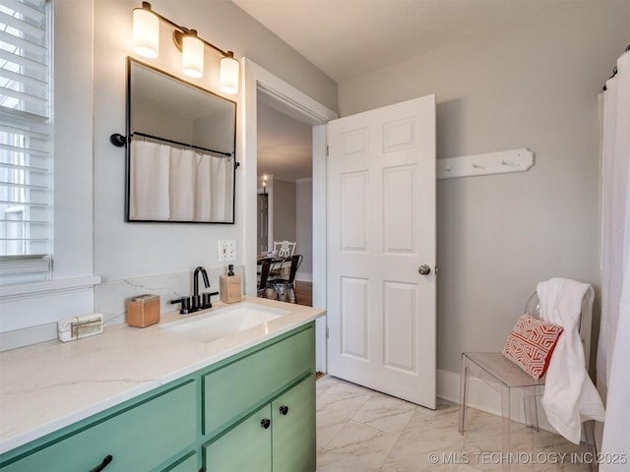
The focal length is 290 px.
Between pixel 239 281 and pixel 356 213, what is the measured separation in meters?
1.10

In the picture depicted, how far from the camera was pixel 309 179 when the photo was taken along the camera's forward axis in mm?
7215

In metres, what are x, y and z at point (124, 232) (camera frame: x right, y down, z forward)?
(-0.75, -0.01, 1.14)

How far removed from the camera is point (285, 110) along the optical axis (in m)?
2.06

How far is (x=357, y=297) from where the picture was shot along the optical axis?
2.22 metres

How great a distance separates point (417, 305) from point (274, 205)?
545cm

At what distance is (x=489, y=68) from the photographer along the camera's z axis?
1.88m

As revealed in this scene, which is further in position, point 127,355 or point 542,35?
point 542,35

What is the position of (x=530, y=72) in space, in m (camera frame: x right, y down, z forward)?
(1.30, -0.99, 1.76)

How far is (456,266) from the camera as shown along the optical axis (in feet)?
6.63

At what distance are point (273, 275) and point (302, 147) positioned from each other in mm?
2128

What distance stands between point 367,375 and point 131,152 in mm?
2036

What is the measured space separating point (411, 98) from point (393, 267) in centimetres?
127

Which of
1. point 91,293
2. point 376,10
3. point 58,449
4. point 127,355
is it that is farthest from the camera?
point 376,10

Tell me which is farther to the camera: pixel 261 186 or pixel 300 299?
pixel 261 186

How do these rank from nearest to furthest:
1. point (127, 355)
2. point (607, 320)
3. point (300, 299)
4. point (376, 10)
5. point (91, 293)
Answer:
point (127, 355) < point (91, 293) < point (607, 320) < point (376, 10) < point (300, 299)

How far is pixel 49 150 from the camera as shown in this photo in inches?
37.4

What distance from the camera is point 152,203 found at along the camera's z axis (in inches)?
47.7

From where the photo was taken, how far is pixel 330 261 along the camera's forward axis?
2.36 metres

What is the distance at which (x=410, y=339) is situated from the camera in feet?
6.51

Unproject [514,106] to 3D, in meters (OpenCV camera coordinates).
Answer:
(1.24, -0.80, 1.81)

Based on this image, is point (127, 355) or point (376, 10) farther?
point (376, 10)

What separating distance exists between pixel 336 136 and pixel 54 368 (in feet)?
6.90
